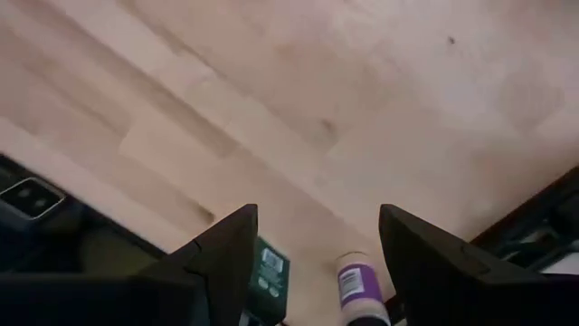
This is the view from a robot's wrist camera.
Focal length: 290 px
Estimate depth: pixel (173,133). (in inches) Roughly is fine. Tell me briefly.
Approximately 12 inches.

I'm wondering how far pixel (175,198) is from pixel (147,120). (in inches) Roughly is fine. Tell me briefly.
My estimate is 4 inches.

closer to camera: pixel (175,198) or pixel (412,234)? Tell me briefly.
Pixel (412,234) is closest.

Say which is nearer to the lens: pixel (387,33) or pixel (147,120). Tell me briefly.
It looks like pixel (387,33) is nearer.

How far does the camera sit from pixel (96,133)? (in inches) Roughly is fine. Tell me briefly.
That's 12 inches.

